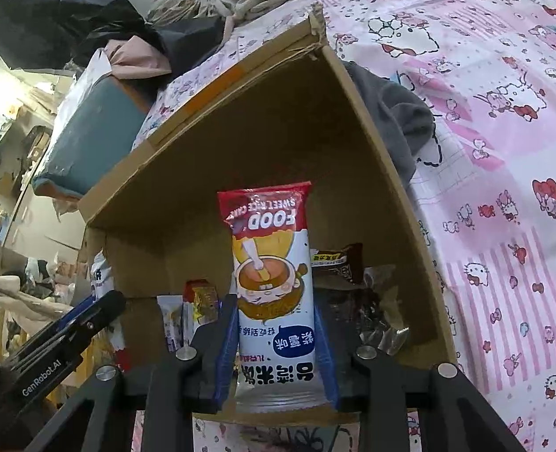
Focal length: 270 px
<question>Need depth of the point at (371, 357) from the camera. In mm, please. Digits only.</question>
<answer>73</answer>
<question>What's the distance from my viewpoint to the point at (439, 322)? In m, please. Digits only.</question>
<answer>0.088</answer>
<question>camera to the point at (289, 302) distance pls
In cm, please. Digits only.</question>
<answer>10.3</answer>
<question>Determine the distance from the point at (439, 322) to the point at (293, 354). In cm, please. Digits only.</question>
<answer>6.0</answer>
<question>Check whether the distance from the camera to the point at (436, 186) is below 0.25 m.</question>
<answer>Yes.</answer>
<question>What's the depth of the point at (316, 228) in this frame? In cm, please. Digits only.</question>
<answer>22.1</answer>
